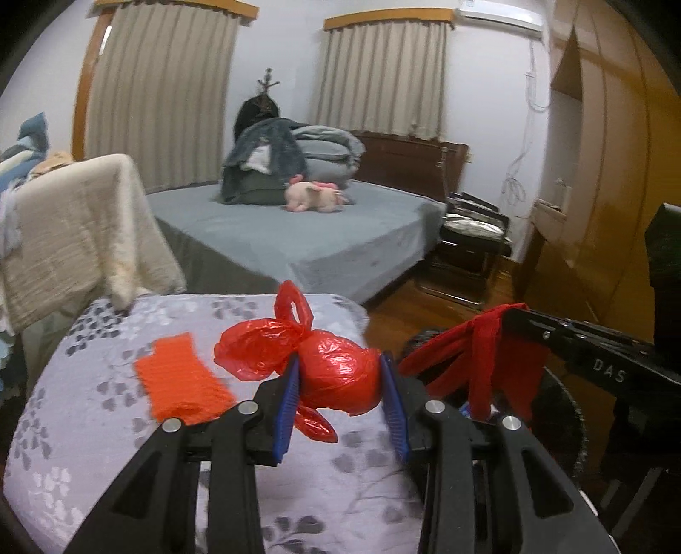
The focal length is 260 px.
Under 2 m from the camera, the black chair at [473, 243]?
yes
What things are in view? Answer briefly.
Bed, plush toy, chair, curtains, air conditioner, red plastic bag, orange cloth, gripper
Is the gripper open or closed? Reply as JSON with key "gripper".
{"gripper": "closed"}
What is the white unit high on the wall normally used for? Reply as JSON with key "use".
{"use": "cooling or heating the room"}
